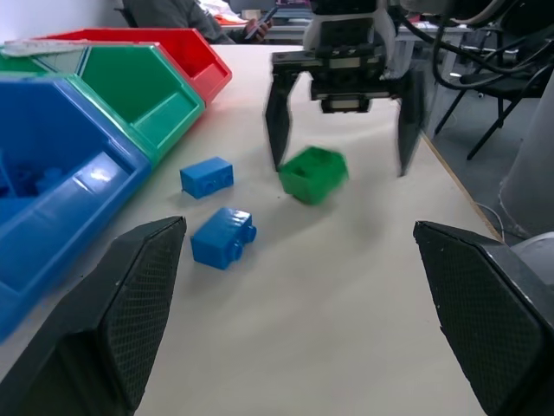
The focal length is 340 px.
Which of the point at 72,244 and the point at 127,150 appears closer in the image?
the point at 72,244

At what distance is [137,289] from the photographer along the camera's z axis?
0.067 meters

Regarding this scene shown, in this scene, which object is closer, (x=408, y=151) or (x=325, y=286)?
(x=325, y=286)

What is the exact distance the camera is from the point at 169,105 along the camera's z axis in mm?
268

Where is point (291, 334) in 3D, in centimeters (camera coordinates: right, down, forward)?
(0.6, 5.2, 14.1)

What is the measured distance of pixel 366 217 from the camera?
0.212 metres

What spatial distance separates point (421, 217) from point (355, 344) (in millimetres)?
108

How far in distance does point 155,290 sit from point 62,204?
102mm

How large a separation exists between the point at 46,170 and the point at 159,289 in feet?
0.574

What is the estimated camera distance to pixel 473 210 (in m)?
0.218

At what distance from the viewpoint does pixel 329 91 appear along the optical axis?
232mm

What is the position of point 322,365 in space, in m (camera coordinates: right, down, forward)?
(0.017, 0.059, 0.128)

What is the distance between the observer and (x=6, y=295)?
11.5 centimetres

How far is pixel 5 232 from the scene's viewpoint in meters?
0.126

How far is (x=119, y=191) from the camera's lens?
0.582ft

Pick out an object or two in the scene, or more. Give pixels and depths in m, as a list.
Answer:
- blue bin [52,172]: 0.196 m
- green block [313,174]: 0.220 m

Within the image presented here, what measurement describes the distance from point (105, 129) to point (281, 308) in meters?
0.137

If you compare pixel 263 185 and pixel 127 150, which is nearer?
pixel 127 150
